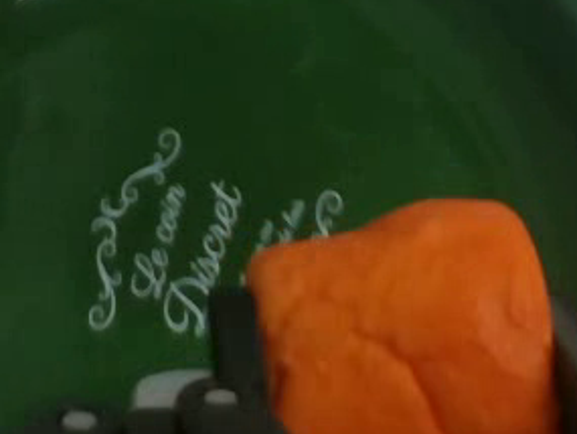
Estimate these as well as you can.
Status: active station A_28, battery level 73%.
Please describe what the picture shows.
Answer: The picture shows an orange lump beside dark gripper parts, in front of a green surface decorated with pale cursive lettering and scrollwork.
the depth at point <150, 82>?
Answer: Estimated at 31.1 centimetres.
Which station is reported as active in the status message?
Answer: The active station is reported as A_28.
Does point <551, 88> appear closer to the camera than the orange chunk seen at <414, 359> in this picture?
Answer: No
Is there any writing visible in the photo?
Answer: Yes, there is writing visible in the photo.
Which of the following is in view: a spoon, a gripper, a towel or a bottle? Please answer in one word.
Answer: Gripper
